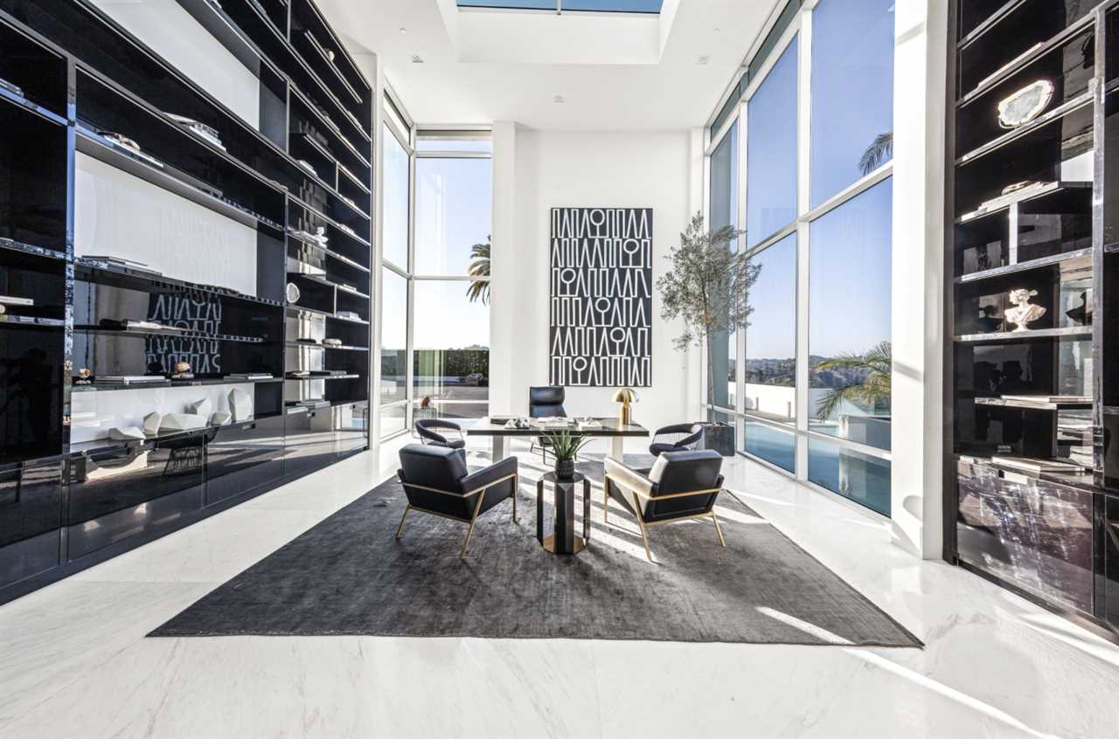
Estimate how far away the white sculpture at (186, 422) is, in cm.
369.9
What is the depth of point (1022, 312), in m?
2.799
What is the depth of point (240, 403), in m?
4.426
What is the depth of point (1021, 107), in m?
2.791
